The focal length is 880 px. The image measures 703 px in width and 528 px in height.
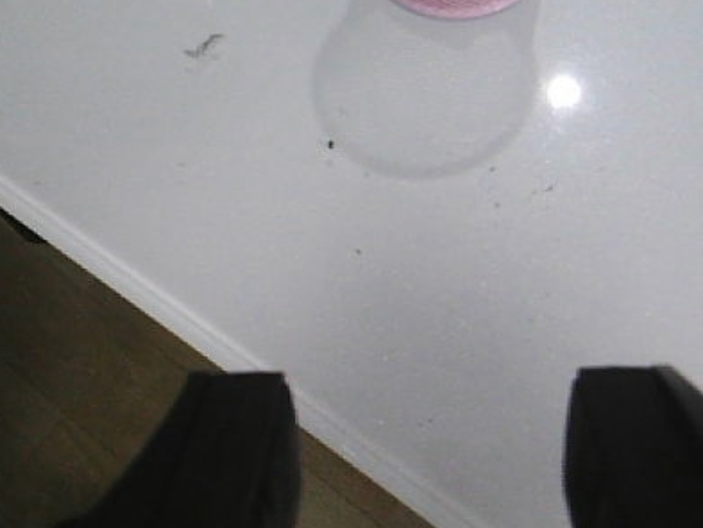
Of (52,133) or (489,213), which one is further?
(52,133)

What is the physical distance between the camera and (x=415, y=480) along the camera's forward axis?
297mm

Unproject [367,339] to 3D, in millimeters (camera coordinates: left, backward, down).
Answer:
(-6, -317, 27)

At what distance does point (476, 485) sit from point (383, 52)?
6.98 inches

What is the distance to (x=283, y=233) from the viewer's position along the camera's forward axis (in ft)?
1.107

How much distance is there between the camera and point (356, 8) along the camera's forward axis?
374 millimetres

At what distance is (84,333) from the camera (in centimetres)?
118.4

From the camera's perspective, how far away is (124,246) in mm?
344

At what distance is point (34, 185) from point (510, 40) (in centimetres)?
20.1

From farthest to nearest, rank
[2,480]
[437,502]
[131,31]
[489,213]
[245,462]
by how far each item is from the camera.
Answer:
[2,480] → [131,31] → [489,213] → [437,502] → [245,462]

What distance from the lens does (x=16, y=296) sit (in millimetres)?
1219

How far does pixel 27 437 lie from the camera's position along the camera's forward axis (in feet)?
3.749

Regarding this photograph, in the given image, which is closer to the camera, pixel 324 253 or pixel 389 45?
pixel 324 253

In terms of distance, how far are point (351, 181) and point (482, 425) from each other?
0.346 feet

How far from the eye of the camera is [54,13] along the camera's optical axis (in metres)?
0.392

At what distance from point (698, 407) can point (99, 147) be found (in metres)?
0.306

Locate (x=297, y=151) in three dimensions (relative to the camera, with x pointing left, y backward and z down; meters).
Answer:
(0.021, -0.350, -0.045)

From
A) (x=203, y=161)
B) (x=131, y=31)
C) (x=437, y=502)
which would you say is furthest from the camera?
(x=131, y=31)

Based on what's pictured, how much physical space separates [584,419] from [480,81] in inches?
10.58

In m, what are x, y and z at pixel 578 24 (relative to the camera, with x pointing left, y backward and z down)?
(-0.095, -0.357, -0.100)

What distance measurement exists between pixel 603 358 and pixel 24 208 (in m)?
0.228

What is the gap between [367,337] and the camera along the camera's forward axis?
317 mm

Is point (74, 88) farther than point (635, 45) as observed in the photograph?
Yes
